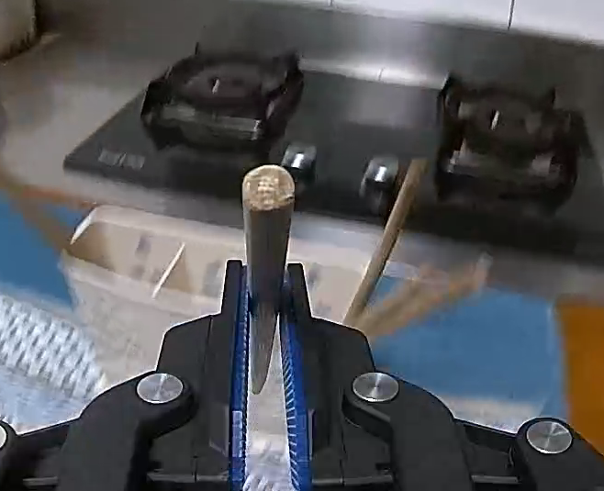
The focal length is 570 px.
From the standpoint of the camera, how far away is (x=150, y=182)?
2.308 ft

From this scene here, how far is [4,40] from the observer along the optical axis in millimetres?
983

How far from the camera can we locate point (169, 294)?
328mm

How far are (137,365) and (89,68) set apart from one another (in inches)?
31.02

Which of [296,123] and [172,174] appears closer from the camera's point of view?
[172,174]

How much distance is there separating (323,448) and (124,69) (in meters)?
1.032

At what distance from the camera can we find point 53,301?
50.6cm

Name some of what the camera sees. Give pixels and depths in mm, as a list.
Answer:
- holder (148, 258): 399 mm

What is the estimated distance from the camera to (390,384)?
85 millimetres

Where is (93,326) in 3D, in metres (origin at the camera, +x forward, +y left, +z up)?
(0.381, 0.146, -0.061)

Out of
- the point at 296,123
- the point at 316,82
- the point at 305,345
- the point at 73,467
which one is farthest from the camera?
the point at 316,82

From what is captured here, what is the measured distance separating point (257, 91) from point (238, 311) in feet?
2.428

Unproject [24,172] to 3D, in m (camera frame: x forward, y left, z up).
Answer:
(0.710, 0.382, 0.089)

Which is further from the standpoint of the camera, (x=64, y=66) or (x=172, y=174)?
(x=64, y=66)

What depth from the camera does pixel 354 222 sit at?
2.167ft

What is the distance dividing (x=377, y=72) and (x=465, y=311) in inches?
23.67

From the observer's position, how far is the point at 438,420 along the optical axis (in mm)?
79

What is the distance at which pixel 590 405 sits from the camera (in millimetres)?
434
